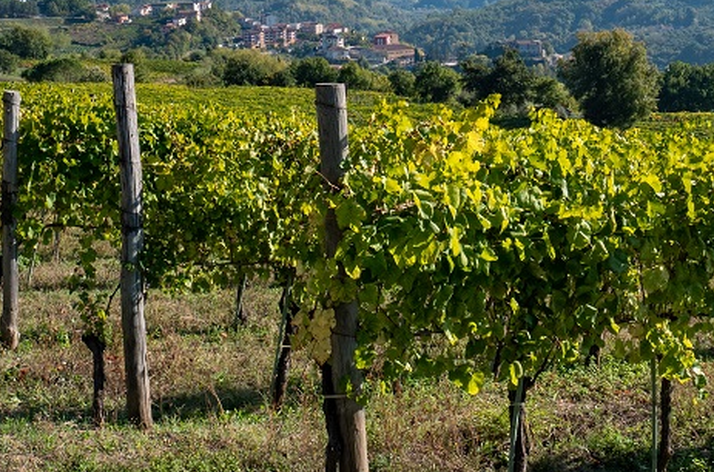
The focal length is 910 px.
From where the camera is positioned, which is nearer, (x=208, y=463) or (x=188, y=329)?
(x=208, y=463)

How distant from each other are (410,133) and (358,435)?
237 cm

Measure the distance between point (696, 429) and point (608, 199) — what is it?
9.59 feet

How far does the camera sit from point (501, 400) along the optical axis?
28.0ft

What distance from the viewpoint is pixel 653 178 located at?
636 centimetres

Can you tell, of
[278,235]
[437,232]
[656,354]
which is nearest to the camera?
[437,232]

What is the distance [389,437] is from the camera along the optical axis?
24.7 feet

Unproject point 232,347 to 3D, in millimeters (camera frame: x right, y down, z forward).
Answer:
(-1360, 1227, 10161)

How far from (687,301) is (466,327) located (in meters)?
1.57

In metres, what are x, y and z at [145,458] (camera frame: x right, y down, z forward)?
(-1.60, 1.69, 7.09)

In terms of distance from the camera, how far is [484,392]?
879 centimetres

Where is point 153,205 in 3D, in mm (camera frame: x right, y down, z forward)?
(-1913, -287, 8754)

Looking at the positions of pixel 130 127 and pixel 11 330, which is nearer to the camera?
pixel 130 127

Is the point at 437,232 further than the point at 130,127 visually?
No

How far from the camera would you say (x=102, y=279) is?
1316 cm

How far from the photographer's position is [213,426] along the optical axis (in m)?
7.80

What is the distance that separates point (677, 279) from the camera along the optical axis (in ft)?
16.3

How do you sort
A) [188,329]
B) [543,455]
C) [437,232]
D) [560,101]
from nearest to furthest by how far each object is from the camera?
[437,232], [543,455], [188,329], [560,101]

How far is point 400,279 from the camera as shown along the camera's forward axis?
5.59 metres

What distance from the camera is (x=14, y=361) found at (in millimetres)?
9292

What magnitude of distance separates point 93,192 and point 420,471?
539 cm

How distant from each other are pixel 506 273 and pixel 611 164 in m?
2.32

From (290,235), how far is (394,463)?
100 inches
